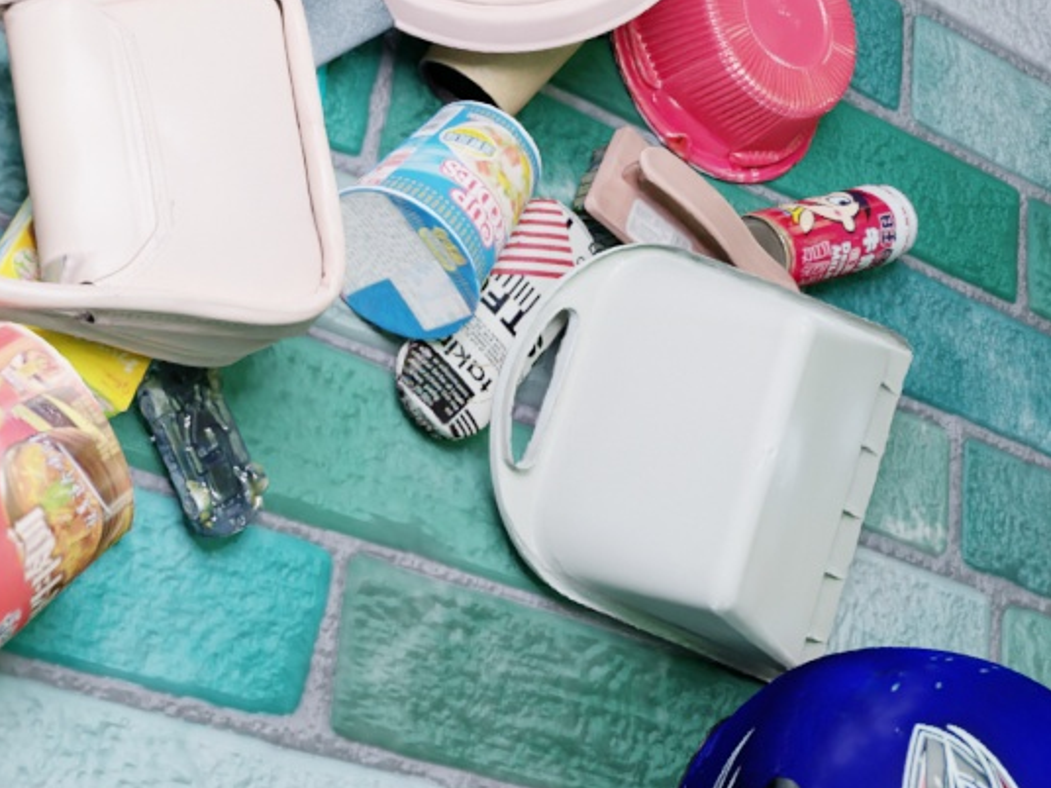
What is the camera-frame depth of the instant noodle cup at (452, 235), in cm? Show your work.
Edge pixels: (448, 102), (448, 337)
Real span across the line of sight ≈ 12.6 cm
Span in the image = 337 - 102 = 235 px
Focal length ≈ 1800 px
Distance from the camera = focal length * real span / span in the image = 1800 * 12.6 / 235 = 96.5 cm
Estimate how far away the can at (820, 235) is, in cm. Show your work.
Edge pixels: (766, 252), (916, 213)
Real span across the line of sight ≈ 9.9 cm
Span in the image = sqrt((916 - 766)^2 + (252 - 213)^2) = 155 px
Distance from the camera = focal length * real span / span in the image = 1800 * 9.9 / 155 = 115.0 cm
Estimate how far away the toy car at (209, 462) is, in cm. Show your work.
Edge pixels: (161, 361), (237, 535)
Real span across the line of sight ≈ 9.3 cm
Span in the image = sqrt((237 - 161)^2 + (535 - 361)^2) = 190 px
Distance from the camera = focal length * real span / span in the image = 1800 * 9.3 / 190 = 88.1 cm
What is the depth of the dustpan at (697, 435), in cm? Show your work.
Edge pixels: (496, 377), (866, 513)
Real span across the line of sight ≈ 22.4 cm
Span in the image = sqrt((866 - 496)^2 + (513 - 377)^2) = 394 px
Distance from the camera = focal length * real span / span in the image = 1800 * 22.4 / 394 = 102.3 cm
